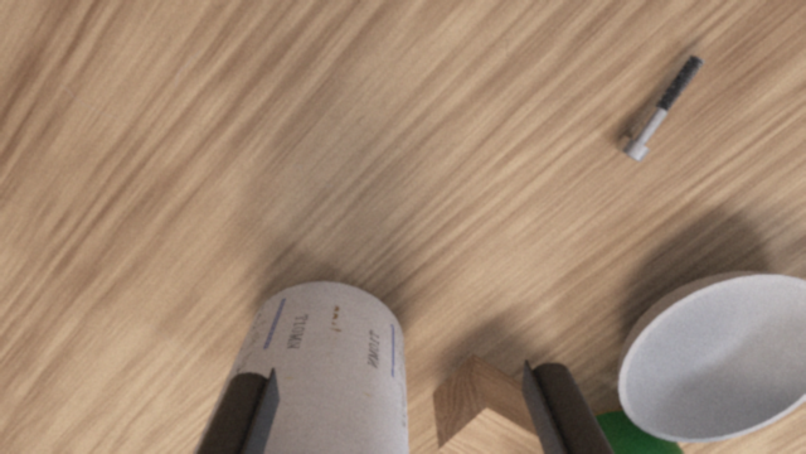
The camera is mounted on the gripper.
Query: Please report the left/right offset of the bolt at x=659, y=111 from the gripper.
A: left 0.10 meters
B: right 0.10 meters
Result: B
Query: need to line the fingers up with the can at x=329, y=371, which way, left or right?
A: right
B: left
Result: B
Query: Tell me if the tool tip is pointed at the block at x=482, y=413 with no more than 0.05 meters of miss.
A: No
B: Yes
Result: A
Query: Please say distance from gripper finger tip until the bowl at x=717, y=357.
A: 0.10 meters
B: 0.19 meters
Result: B
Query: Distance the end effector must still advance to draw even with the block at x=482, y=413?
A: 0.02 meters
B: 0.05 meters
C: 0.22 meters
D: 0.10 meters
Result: B
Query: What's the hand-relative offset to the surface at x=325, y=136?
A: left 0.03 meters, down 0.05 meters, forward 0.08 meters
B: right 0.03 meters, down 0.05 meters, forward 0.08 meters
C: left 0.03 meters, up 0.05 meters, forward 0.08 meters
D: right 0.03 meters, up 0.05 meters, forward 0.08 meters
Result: C
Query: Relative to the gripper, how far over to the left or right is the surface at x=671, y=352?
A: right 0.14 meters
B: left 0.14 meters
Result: A
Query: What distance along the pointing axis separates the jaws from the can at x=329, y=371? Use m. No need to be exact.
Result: 0.02 meters.
